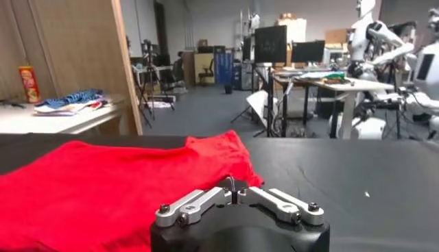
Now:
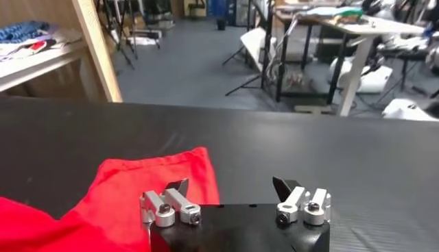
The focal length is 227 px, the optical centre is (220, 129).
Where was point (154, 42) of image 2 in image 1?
[169, 105]
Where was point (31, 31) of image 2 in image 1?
[91, 95]
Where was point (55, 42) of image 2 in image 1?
[107, 102]
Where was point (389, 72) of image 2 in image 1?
[382, 123]
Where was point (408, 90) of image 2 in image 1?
[405, 139]
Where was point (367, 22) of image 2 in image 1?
[349, 82]
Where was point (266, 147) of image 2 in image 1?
[266, 155]
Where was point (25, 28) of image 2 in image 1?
[88, 93]
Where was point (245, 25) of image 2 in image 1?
[250, 89]
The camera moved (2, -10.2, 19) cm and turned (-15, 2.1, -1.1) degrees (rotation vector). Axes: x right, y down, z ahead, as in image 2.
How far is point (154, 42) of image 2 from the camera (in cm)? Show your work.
In image 1: (169, 105)
Lens distortion: small
Corrected for the turn = (169, 105) rotated by (15, -2.1, 1.1) degrees = (158, 40)
Shift in x = 158 − 154 = 4 px, too small to triangulate
Depth by eye ≈ 416.3 cm
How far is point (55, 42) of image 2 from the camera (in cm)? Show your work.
In image 1: (107, 102)
Lens distortion: small
Corrected for the turn = (107, 102) rotated by (15, -2.1, 1.1) degrees = (89, 34)
Shift in x = 89 − 55 = 34 px
Pixels from centre = 89 − 220 = -131 px
Depth = (focal length × move right − pixels from centre × move ahead) / shift = (227 × 2 − (-131) × 19) / 34 = (454 − (-2489)) / 34 = 2943 / 34 = 86.6 cm
